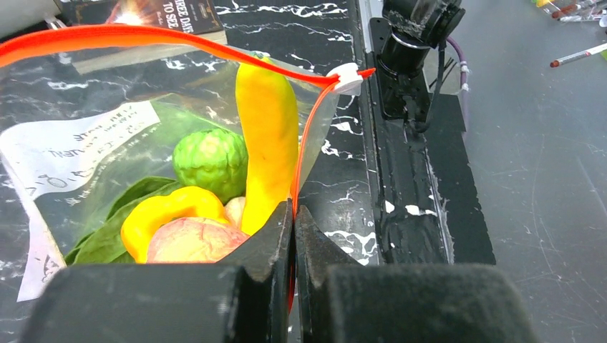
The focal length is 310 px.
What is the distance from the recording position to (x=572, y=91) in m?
0.464

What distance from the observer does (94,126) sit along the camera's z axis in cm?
40.2

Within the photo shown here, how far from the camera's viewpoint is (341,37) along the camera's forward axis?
0.485 meters

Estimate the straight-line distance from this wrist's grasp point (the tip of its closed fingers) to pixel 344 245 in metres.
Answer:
0.208

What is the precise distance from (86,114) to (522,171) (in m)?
0.576

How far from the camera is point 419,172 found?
0.389m

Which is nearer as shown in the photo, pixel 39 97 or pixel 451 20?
pixel 451 20

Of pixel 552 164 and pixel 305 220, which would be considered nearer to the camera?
pixel 305 220

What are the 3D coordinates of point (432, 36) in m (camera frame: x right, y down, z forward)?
(0.156, -0.161, 0.356)

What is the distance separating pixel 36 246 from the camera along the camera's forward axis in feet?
1.051

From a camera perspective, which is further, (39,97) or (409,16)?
(39,97)

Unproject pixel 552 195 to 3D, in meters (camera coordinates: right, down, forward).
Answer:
(0.321, 0.026, 0.384)

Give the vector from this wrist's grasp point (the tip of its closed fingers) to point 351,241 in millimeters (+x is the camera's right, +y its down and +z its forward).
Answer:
(62, 56, 195)

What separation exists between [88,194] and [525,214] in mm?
528

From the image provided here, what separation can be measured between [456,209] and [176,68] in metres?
0.438

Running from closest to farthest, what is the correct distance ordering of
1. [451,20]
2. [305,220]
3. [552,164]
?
[305,220], [451,20], [552,164]

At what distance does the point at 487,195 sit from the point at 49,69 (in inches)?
23.95

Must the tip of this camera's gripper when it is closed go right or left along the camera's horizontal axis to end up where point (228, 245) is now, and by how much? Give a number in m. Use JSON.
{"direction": "left", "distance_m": 0.034}

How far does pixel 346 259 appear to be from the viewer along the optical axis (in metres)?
0.085

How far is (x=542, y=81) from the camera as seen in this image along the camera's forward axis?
1.542 ft

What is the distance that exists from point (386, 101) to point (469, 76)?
0.153 m

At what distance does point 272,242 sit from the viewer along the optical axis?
96 mm

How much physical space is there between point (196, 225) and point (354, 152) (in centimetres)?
26.6

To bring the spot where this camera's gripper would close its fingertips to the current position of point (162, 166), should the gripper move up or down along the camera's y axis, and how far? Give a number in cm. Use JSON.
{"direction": "up", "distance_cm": 2.9}

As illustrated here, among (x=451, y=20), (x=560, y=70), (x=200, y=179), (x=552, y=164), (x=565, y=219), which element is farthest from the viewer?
(x=560, y=70)

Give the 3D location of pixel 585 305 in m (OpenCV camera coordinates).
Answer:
(0.308, 0.141, 0.328)

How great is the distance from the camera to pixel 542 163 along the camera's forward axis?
15.96 inches
